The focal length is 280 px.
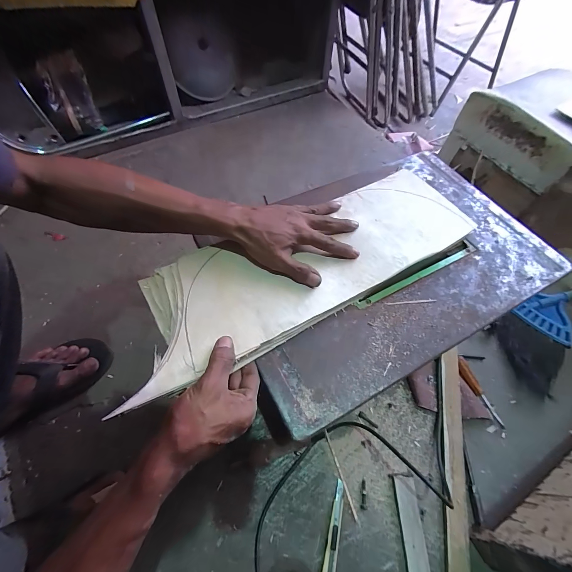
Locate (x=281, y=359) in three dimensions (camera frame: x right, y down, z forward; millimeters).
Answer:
(-5, 90, 341)

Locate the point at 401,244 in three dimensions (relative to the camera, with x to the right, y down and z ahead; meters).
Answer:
(0.171, -0.061, 0.415)

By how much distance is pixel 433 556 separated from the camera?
447mm

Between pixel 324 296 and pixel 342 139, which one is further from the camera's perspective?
pixel 342 139

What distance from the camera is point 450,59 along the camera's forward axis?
175.1cm

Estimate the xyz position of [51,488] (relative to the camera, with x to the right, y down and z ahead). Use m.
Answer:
(-0.401, 0.347, 0.479)

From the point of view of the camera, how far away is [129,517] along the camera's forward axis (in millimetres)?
226

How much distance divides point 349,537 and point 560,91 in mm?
1393

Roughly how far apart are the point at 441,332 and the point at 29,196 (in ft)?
1.729

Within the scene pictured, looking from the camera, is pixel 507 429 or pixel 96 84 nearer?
pixel 507 429

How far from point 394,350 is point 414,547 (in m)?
0.344

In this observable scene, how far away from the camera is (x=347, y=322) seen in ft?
1.211

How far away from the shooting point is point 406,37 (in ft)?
3.336

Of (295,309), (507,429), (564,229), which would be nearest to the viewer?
(295,309)

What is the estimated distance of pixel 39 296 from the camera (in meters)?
0.636

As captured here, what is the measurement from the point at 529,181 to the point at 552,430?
73.2cm

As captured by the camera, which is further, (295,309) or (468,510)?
(468,510)

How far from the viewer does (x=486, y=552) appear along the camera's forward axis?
16.74 inches

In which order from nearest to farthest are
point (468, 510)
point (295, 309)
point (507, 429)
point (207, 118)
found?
point (295, 309) → point (468, 510) → point (507, 429) → point (207, 118)

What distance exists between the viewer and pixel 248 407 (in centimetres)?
28.4

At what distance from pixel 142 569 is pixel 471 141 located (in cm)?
136.4

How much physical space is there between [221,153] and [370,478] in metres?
0.976

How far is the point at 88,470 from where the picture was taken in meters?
0.496
